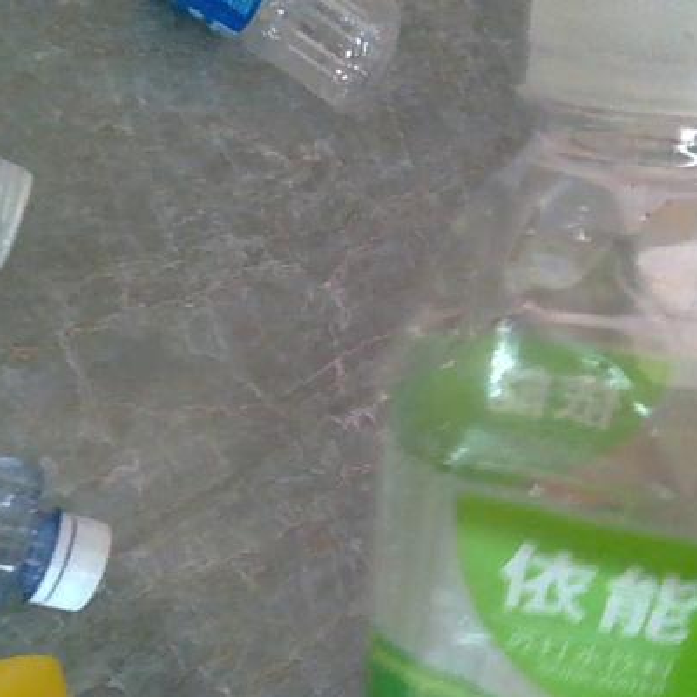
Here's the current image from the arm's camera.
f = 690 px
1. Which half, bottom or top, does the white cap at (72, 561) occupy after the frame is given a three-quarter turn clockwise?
bottom
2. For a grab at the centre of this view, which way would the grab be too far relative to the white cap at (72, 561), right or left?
right
